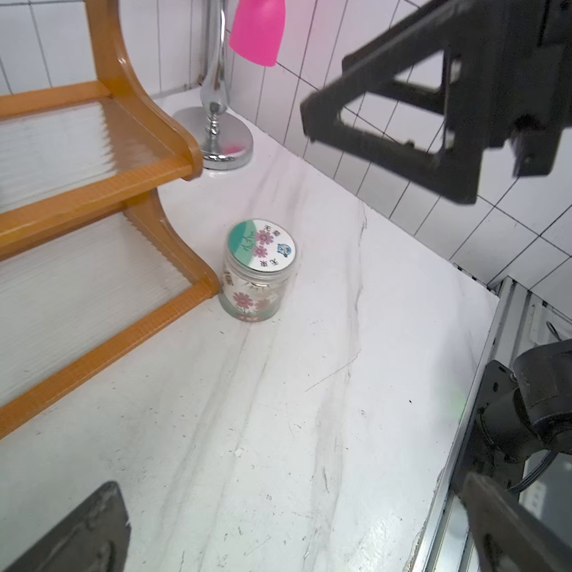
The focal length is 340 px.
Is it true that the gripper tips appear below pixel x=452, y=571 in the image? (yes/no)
no
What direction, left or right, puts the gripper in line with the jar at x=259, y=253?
left
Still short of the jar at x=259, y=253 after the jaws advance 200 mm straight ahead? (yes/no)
yes
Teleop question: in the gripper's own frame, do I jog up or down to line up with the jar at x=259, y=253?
down
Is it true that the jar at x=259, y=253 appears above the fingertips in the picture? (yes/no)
yes
